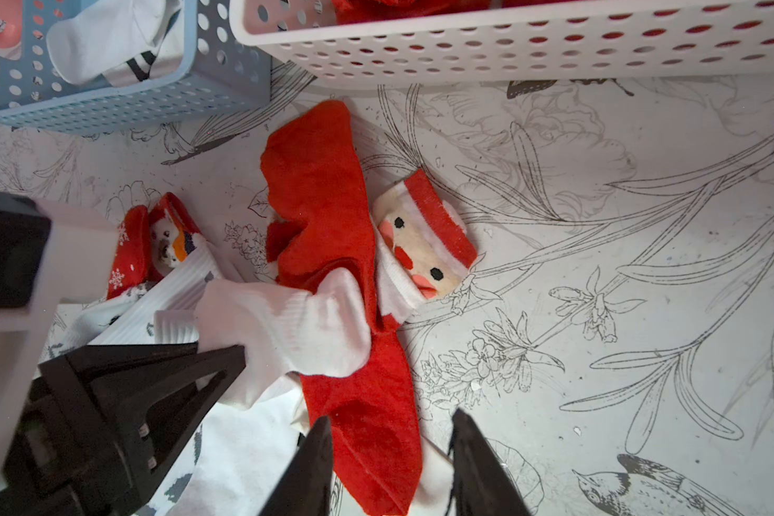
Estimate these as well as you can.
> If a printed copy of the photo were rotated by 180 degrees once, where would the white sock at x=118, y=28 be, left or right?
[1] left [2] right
2
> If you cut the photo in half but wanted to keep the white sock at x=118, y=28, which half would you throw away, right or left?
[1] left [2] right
2
